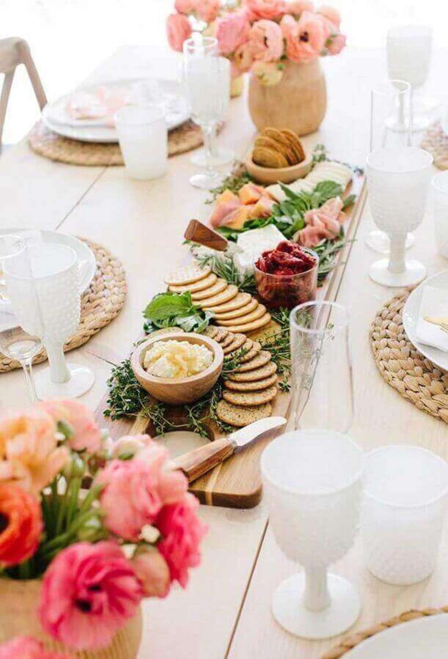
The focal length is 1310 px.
The maximum extent of the white milk glass goblet at (312, 526) is roughly 0.2 metres.
Tip to tip, the stemmed glass at (206, 96) measures about 0.2 metres.
From the camera's viewpoint, the closer of the white plate at (103, 131) and the wooden bowl at (178, 384) is the wooden bowl.
Between the white milk glass goblet at (312, 526) and the round woven placemat at (103, 150), the distance is 1.1 metres.
The range from the camera to the white milk glass goblet at (312, 526) is 1.2 metres.
From where the picture was taken, the stemmed glass at (206, 96) is about 2.0 metres away.
